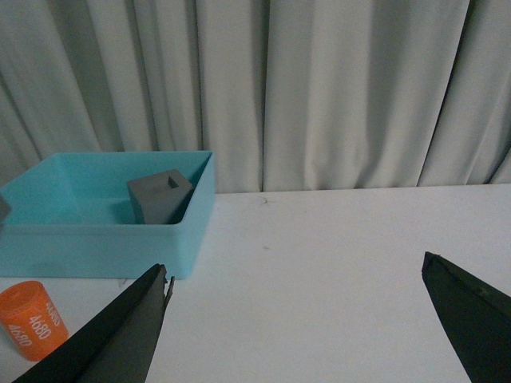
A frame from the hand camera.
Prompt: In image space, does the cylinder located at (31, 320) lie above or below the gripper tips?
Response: below

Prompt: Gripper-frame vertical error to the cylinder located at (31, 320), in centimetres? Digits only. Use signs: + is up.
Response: -20.8

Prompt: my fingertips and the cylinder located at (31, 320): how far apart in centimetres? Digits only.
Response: 34.9

